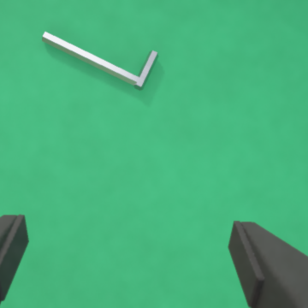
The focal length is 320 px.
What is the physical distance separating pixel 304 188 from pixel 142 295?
0.128m

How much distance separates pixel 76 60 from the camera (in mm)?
207

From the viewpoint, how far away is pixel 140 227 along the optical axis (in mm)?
194

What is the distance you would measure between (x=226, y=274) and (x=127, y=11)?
185mm

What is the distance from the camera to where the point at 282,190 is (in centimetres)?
21.9

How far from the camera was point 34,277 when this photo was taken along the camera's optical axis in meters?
0.175

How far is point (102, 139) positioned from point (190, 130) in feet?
0.192

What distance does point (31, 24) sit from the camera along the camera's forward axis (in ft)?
0.675

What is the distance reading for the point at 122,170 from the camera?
19.8 cm

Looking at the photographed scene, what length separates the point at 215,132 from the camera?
21.8 cm

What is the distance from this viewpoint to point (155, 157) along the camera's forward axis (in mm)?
205

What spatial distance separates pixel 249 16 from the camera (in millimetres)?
244

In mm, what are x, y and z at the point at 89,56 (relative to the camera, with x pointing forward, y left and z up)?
(203, 42, 63)

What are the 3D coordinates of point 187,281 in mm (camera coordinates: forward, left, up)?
(193, -20, -76)

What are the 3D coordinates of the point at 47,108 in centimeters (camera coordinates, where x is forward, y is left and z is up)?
(19.6, 6.6, 2.8)
